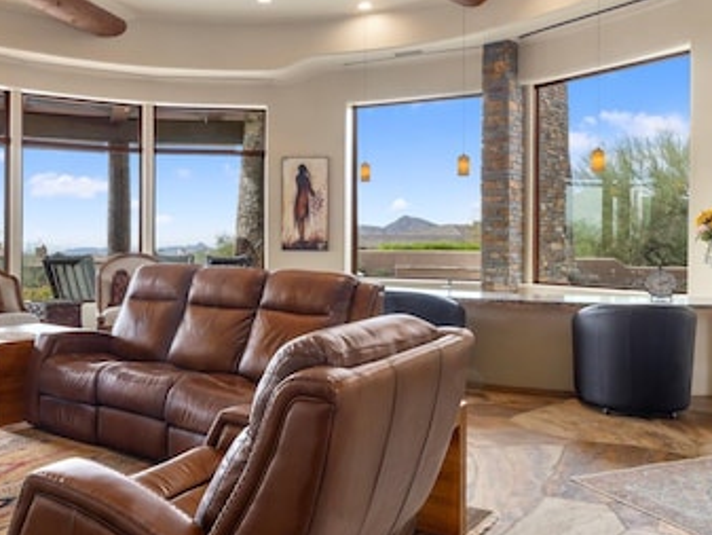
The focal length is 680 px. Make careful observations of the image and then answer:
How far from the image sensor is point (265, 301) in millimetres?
3933

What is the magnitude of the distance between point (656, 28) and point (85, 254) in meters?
6.48

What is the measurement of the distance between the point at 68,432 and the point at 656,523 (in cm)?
315

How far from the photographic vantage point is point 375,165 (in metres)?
8.45

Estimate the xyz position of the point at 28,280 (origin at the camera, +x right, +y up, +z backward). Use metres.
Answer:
(-3.89, -0.15, -7.63)

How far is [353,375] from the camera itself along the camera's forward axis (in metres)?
1.30

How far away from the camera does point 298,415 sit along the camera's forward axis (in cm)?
124

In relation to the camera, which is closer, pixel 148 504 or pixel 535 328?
pixel 148 504

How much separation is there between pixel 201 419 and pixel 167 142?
19.4 feet

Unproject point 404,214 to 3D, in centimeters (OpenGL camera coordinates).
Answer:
(58, 66, -866)

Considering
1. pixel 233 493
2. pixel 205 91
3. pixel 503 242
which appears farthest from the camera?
pixel 205 91

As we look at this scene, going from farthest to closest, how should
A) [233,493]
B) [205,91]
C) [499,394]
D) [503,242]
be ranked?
[205,91] > [503,242] > [499,394] > [233,493]

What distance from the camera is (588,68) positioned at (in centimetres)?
677

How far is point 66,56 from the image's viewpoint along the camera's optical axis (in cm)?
722

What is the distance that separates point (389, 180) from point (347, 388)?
7358mm

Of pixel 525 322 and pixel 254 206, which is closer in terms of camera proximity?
pixel 525 322

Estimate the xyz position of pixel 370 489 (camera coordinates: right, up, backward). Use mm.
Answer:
(27, -474, -1448)

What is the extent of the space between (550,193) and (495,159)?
2.38ft

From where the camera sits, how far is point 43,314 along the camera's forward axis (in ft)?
24.9

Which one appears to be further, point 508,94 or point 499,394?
point 508,94

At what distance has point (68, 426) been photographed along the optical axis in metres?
3.93

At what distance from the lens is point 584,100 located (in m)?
7.11

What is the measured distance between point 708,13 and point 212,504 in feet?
19.6
